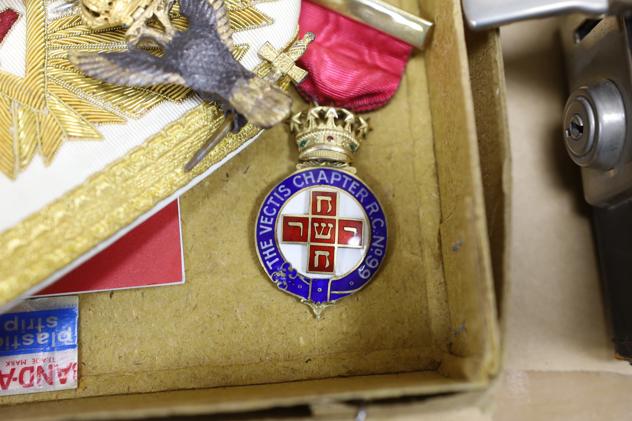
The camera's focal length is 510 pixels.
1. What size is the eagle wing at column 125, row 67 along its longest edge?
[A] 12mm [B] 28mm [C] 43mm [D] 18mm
B
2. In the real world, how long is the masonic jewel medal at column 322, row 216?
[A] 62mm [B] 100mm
A
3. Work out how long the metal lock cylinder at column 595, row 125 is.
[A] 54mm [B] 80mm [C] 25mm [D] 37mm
C
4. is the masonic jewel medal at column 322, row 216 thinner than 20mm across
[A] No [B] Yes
A
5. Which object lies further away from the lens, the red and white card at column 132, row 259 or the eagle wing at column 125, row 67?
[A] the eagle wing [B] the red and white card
B
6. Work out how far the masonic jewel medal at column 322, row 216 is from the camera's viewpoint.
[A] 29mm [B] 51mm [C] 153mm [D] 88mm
C
